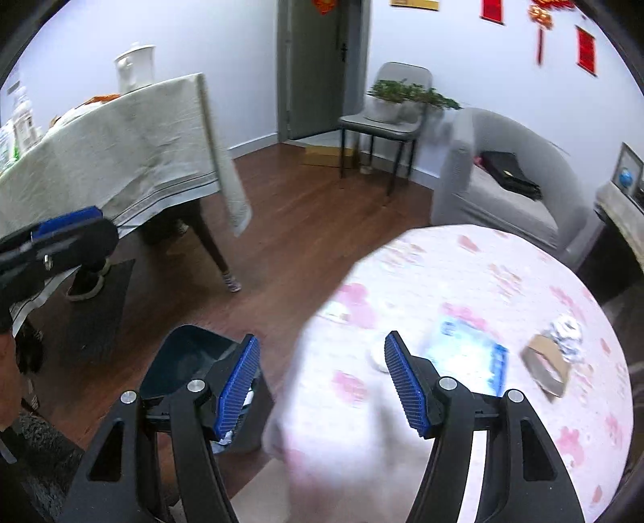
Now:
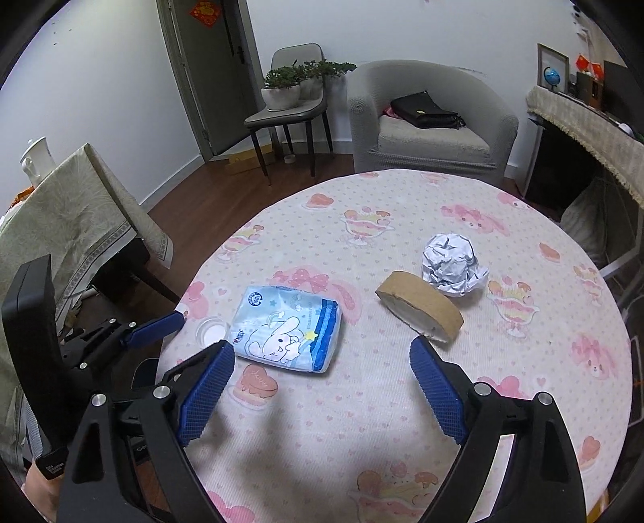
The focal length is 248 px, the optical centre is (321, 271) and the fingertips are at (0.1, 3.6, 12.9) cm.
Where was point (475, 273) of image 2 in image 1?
[579, 351]
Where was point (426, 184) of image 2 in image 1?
[539, 260]
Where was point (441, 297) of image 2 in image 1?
[563, 363]
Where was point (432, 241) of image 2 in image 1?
[559, 318]
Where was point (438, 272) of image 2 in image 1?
[561, 343]
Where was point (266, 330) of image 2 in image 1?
[456, 362]
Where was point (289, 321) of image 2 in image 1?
[472, 357]
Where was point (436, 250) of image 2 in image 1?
[564, 327]
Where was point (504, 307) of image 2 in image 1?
[579, 380]
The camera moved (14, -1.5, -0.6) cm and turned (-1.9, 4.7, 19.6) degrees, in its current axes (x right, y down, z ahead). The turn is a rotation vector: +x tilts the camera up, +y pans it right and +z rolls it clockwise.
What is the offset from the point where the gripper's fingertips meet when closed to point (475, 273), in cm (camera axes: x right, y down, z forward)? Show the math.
Match in image 1: (579, 351)
Lens distortion: too large to triangulate
Estimated depth: about 15.7 cm
Right of the camera: about 11.4 cm
Down from the camera: about 0.2 cm
Offset = (right, down, depth) - fingertips = (11.4, 0.2, 15.7) - (0.1, 3.6, 12.9) = (11.3, -3.4, 2.8) cm
Would the fingertips close on that exact spot? no
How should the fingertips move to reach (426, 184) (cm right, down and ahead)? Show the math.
Match in image 1: (539, 260)
Lens distortion: too large to triangulate
Estimated depth: about 28.9 cm
Right of the camera: about 13.8 cm
Down from the camera: about -11.4 cm
Offset = (right, down, depth) - fingertips = (13.8, -11.4, 28.9) - (0.1, 3.6, 12.9) = (13.7, -15.0, 16.0) cm
Would the fingertips close on that exact spot? no
